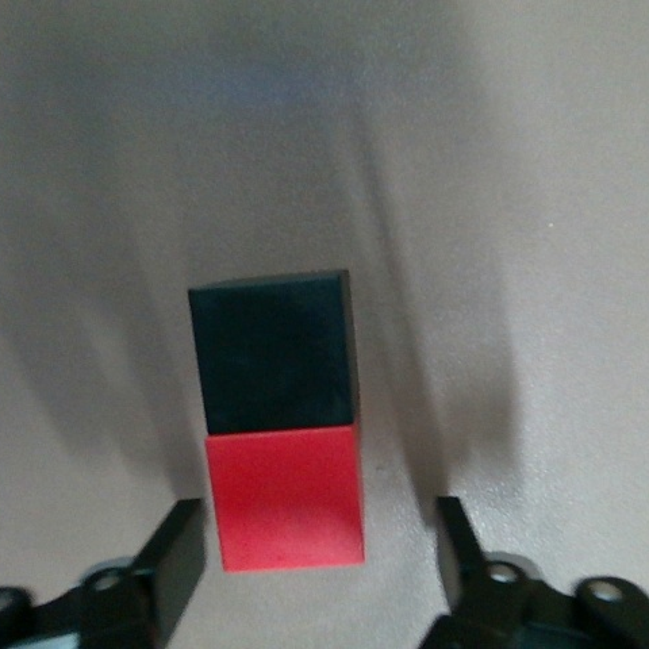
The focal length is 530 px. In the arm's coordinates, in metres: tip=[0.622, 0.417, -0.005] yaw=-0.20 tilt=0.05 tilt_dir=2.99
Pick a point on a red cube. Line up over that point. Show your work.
Red cube: at (285, 496)
Spot straight below the gripper: (319, 517)
Gap right in the picture ≈ -0.003 m
Gap up in the picture ≈ 0.025 m
Picture right, in the arm's axes = (cos(yaw), sin(yaw)) = (cos(-0.20), sin(-0.20)) = (0.980, -0.199)
Picture up, in the arm's axes = (-sin(yaw), cos(yaw)) = (0.199, 0.980)
Move = gap right × picture right + gap up × picture up = -0.003 × (0.980, -0.199) + 0.025 × (0.199, 0.980) = (0.002, 0.025) m
New position = tip + move = (0.622, 0.417) + (0.002, 0.025) = (0.624, 0.442) m
Distance to move = √(0.002² + 0.025²) = 0.025 m
Lined up already (within 0.02 m)? 0.025 ≥ 0.02, so no
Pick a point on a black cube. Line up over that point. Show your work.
Black cube: at (272, 349)
Spot straight below the gripper: (319, 517)
Gap right in the picture ≈ -0.005 m
Gap up in the picture ≈ 0.059 m
Picture right, in the arm's axes = (cos(yaw), sin(yaw)) = (cos(-0.20), sin(-0.20)) = (0.980, -0.199)
Picture up, in the arm's axes = (-sin(yaw), cos(yaw)) = (0.199, 0.980)
Move = gap right × picture right + gap up × picture up = -0.005 × (0.980, -0.199) + 0.059 × (0.199, 0.980) = (0.007, 0.059) m
New position = tip + move = (0.622, 0.417) + (0.007, 0.059) = (0.629, 0.476) m
Distance to move = √(0.007² + 0.059²) = 0.059 m
Lined up already (within 0.02 m)? 0.059 ≥ 0.02, so no
